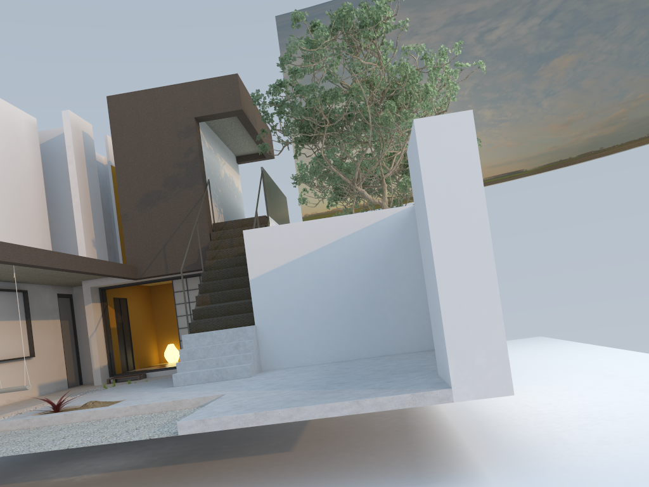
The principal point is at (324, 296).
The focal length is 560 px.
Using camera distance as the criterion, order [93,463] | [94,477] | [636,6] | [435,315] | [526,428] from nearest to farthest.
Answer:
1. [435,315]
2. [526,428]
3. [94,477]
4. [93,463]
5. [636,6]

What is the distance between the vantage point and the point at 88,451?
813 centimetres

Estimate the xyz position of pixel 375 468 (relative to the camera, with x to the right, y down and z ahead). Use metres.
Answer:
(0.48, 1.61, 5.24)

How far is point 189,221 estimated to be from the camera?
11141 millimetres

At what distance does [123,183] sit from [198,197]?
1577mm

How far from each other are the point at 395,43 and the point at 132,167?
14911mm

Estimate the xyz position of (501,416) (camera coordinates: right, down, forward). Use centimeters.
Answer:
(213, 144, 671)

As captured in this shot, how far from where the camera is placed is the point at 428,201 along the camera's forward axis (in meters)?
4.62

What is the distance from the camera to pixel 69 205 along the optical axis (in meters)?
12.6

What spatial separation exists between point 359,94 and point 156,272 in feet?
17.1

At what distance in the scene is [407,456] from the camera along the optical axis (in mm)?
5505

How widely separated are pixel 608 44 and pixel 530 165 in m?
4.42

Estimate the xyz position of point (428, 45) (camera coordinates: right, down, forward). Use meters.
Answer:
(4.03, -9.75, 21.78)

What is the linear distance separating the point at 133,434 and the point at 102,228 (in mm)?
8545

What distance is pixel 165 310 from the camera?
14.7 m

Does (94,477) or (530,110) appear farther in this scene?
(530,110)

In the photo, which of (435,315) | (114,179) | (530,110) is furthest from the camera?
(530,110)

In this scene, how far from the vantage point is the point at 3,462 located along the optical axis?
8131 mm

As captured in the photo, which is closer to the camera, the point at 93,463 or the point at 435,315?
the point at 435,315

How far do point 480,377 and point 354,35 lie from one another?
6.19m

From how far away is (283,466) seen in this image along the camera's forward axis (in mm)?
5784

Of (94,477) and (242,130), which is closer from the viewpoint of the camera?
(94,477)

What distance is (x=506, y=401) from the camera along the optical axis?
7.64 m
